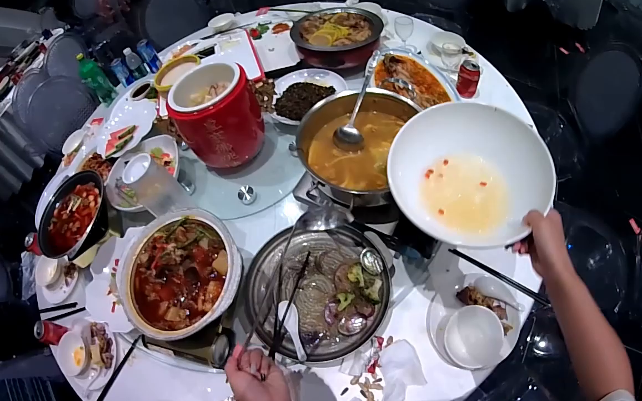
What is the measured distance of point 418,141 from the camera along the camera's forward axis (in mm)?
516

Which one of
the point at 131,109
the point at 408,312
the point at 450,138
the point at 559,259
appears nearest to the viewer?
the point at 559,259

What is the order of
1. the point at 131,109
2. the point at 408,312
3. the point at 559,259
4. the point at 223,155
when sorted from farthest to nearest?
the point at 131,109 > the point at 223,155 > the point at 408,312 > the point at 559,259

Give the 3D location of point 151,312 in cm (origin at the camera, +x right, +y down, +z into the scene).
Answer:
(-32.4, 20.7, 56.6)

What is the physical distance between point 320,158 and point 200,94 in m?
0.38

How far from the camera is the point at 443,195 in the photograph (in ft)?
1.65

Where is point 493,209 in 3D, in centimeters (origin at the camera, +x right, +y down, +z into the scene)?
(25.9, 1.0, 46.7)

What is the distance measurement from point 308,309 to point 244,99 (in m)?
0.51

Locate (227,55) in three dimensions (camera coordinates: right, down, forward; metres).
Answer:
(-0.312, -0.496, 1.052)

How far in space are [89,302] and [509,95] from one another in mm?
1342

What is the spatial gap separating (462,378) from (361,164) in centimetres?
49.4

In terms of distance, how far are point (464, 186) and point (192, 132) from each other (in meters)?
0.64

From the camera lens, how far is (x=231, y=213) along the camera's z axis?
0.85 metres

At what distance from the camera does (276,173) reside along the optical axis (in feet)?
2.97

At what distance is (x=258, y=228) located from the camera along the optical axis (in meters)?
0.84

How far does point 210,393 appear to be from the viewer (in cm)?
62.6

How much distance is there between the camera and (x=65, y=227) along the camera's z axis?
748mm

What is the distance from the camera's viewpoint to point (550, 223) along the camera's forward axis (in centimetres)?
35.8

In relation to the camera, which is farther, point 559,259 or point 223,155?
point 223,155

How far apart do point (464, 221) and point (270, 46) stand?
101.0 centimetres

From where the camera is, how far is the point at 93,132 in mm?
1150

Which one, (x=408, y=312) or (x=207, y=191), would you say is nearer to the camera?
(x=408, y=312)

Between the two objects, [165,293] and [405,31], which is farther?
[405,31]
